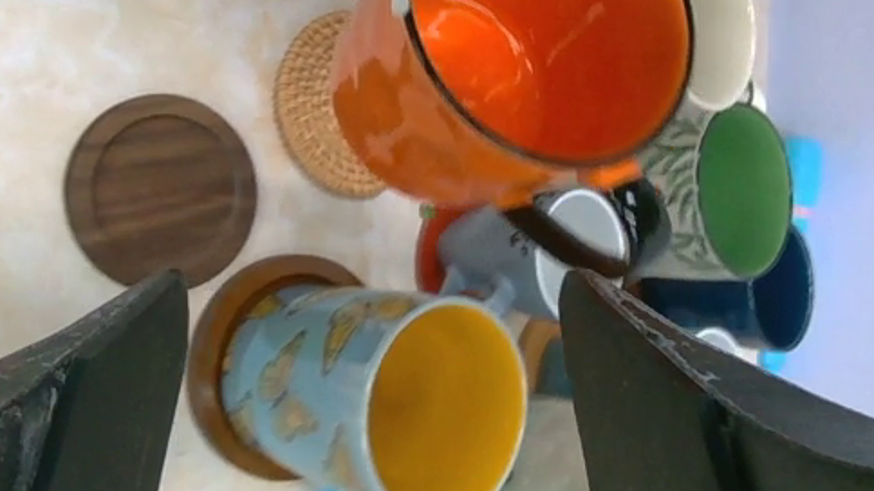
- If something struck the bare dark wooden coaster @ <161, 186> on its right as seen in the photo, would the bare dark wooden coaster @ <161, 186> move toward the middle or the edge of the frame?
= the edge
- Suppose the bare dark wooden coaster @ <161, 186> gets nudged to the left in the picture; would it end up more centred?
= no
